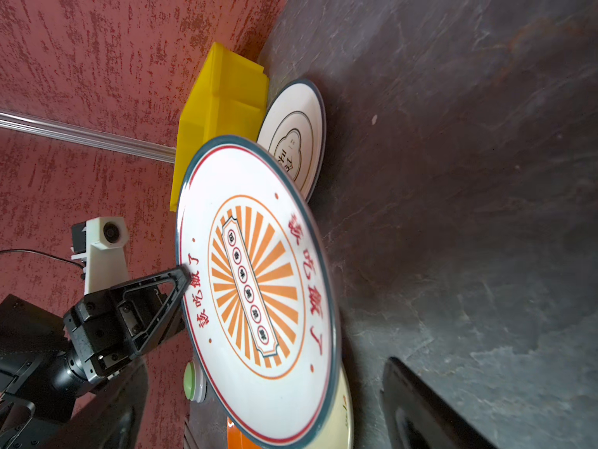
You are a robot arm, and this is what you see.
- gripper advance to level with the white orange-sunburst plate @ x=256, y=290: 3 in.
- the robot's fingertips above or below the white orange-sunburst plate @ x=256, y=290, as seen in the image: Below.
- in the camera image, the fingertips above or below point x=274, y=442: Above.
